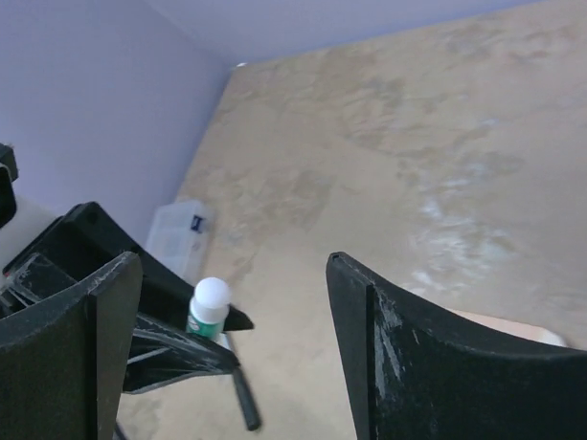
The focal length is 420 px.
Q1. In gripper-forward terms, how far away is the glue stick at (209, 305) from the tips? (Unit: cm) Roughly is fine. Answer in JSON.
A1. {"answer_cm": 3}

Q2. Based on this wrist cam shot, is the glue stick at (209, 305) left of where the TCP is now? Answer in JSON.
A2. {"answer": true}

